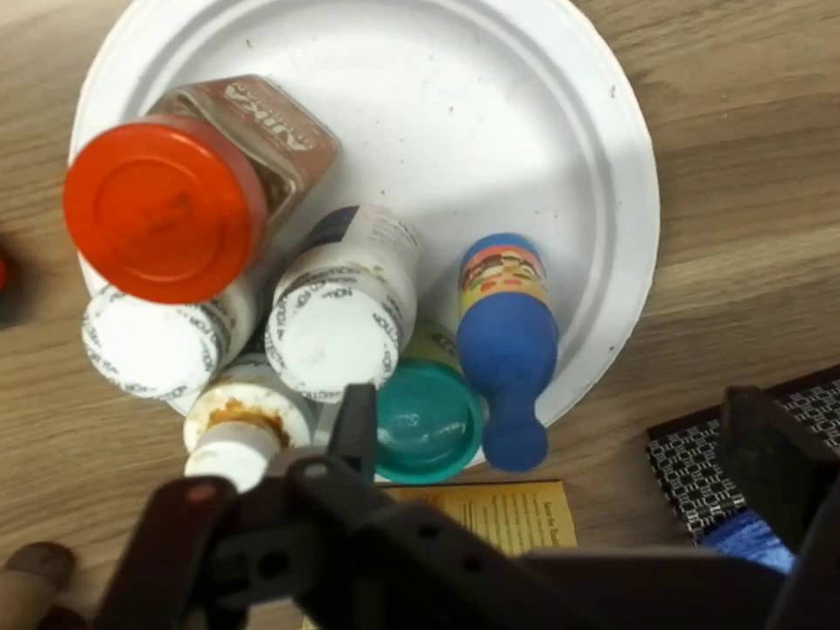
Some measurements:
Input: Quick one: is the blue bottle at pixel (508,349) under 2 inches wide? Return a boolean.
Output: True
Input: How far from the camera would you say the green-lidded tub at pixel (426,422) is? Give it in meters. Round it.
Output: 0.23 meters, roughly.
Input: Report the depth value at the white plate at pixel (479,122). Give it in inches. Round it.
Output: It's about 9 inches away.
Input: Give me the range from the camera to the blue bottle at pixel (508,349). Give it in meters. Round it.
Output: 0.19 meters from the camera.
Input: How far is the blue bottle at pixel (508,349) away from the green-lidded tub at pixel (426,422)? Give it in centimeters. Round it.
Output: It comes to 6 centimeters.
